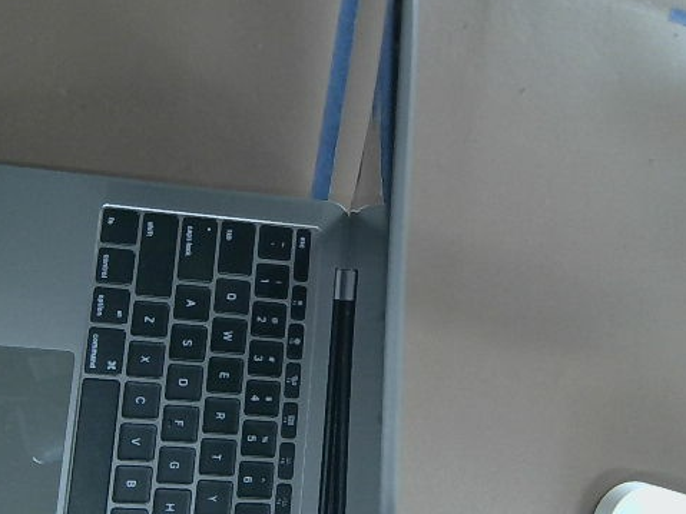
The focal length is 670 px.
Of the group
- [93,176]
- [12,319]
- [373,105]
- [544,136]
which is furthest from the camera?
[544,136]

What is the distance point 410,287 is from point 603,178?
140mm

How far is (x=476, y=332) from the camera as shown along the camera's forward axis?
0.367m

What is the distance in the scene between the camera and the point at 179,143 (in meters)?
0.342

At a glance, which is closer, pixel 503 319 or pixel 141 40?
pixel 141 40

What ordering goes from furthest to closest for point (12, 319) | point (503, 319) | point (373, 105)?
1. point (503, 319)
2. point (373, 105)
3. point (12, 319)

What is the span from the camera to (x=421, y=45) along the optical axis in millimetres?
385

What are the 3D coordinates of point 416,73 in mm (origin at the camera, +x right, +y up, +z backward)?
(41, 103, -380)

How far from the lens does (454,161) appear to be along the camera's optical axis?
0.379m

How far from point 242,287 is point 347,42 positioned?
0.149 metres

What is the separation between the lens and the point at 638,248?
15.78 inches

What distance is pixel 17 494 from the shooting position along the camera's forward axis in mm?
295

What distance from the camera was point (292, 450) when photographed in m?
0.327

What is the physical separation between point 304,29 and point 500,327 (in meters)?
0.196

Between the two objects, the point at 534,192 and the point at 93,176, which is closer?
the point at 93,176

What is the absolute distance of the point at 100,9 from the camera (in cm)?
34.2

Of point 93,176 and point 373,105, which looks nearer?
point 93,176

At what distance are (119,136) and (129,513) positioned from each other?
0.601 feet

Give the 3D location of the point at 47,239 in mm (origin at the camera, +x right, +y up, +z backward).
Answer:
(-141, 8, -316)

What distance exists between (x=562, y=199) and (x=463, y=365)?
0.379 feet

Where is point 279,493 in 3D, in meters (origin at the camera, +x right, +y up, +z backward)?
(-0.031, -0.116, -0.323)

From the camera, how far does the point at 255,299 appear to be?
0.334 m

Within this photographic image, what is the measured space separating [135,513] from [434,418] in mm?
158
